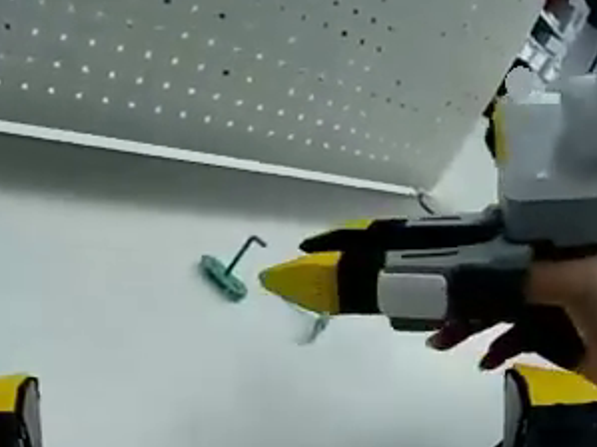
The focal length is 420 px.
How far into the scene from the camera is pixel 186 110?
38.6 centimetres

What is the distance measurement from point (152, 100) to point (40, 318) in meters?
0.23

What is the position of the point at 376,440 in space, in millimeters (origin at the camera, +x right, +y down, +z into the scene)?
(55, 150, 263)

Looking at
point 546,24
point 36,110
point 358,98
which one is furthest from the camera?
point 546,24

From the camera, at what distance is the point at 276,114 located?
1.425 ft

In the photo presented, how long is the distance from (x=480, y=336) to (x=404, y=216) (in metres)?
0.20

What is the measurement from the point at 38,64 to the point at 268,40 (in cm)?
21.2

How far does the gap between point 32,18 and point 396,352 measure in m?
0.41

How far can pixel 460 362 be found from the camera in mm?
368

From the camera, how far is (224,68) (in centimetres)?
37.2

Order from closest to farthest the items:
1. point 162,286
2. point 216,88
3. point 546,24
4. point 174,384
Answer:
point 174,384 → point 162,286 → point 216,88 → point 546,24

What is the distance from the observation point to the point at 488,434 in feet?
1.01

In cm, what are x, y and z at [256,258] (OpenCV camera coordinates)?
(-3.5, 3.0, 35.9)

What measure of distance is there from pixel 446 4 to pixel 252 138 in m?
0.27

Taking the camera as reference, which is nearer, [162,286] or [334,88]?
[162,286]

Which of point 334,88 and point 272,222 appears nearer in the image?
point 272,222

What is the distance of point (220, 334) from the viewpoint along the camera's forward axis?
11.00 inches

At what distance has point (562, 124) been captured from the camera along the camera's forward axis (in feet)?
0.47

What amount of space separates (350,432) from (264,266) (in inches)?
6.12

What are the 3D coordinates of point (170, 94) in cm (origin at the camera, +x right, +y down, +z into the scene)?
(-11.8, -11.8, 36.7)

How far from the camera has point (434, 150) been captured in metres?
0.59

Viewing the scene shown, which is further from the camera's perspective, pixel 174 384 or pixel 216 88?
pixel 216 88

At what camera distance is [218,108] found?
40.0 cm
